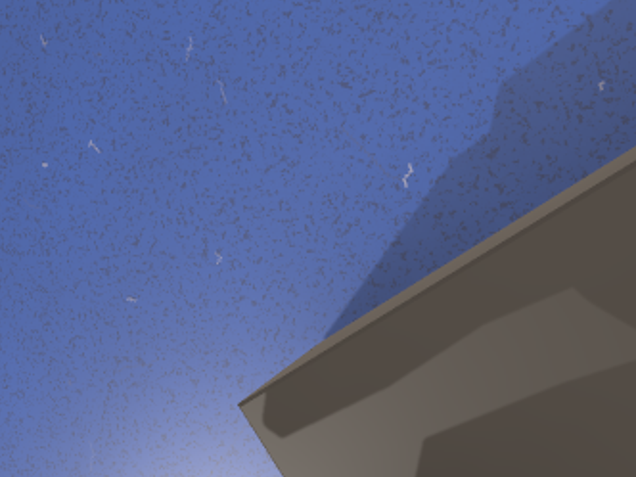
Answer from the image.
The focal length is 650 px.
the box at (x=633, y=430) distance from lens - 10.3 centimeters
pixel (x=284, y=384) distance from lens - 12.1 centimeters
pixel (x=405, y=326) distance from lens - 11.3 centimeters
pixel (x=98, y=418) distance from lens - 20.2 centimeters
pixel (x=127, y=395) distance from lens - 19.8 centimeters
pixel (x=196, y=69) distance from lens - 18.0 centimeters
